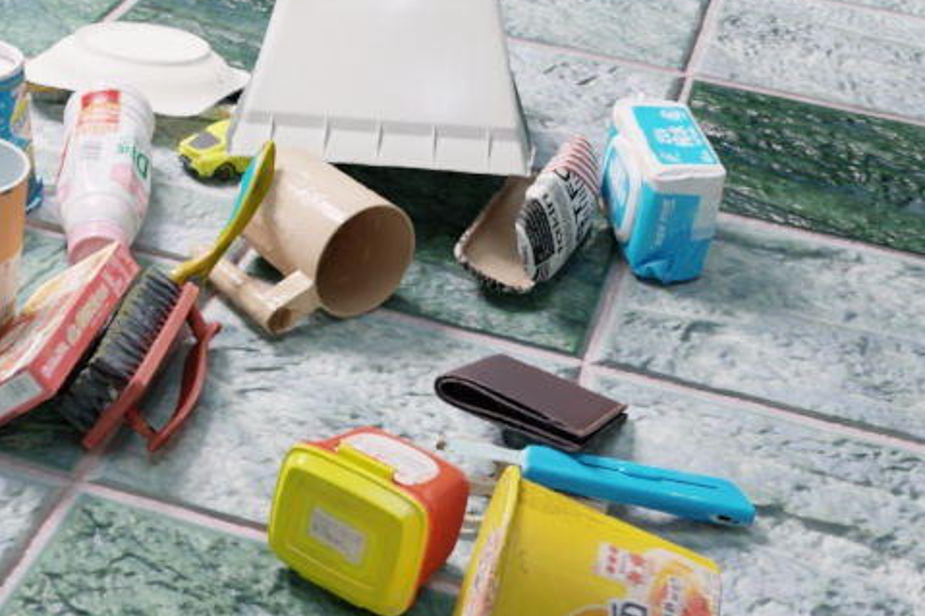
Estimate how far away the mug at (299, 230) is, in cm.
119.8
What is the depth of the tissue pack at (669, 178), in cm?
129.0
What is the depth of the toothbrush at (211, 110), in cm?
142.5
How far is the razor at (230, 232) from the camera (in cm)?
117.5
